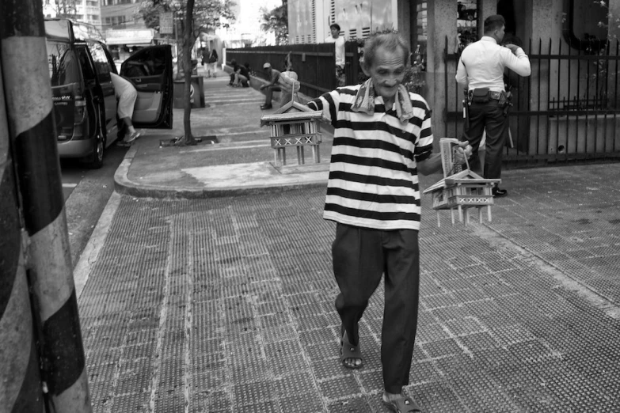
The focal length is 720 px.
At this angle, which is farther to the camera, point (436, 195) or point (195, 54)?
point (195, 54)

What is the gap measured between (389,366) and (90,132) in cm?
868

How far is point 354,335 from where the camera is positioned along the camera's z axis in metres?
3.99

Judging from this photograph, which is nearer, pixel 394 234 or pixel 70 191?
pixel 394 234

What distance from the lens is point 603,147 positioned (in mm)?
9633

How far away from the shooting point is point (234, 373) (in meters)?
4.11

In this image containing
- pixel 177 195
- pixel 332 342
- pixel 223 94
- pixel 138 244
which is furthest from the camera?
pixel 223 94

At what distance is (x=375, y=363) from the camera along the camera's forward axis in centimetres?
415

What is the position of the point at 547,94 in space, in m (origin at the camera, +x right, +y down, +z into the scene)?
(3.10, -1.46, 9.43)

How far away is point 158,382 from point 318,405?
0.95 m

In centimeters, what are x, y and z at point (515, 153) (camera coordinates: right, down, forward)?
(279, -72, 983)

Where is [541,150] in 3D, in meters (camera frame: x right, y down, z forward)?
(3.12, -0.75, 9.74)

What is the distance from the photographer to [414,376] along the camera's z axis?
157 inches

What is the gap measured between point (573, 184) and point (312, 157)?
367 centimetres

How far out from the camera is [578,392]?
3732 mm

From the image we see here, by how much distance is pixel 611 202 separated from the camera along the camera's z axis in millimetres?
7488

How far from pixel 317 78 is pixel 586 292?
35.2 feet

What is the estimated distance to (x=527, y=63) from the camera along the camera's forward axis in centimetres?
756

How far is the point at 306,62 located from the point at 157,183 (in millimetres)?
8236

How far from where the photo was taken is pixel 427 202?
26.0 feet

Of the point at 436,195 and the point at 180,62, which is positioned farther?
the point at 180,62

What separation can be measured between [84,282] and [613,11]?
302 inches

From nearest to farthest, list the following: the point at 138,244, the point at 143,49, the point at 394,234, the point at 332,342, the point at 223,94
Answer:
the point at 394,234 → the point at 332,342 → the point at 138,244 → the point at 143,49 → the point at 223,94
